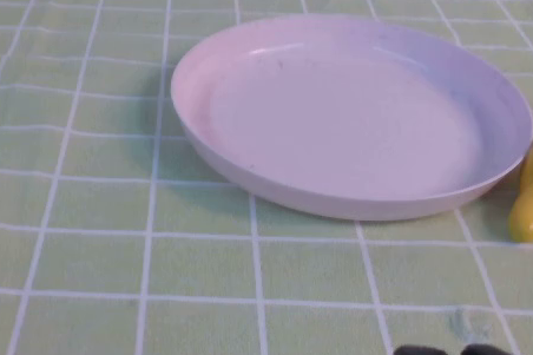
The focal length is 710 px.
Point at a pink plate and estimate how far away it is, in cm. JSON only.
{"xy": [351, 116], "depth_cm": 39.7}
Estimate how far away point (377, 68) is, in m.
0.434
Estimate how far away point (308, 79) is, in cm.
42.6
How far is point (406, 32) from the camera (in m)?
0.437
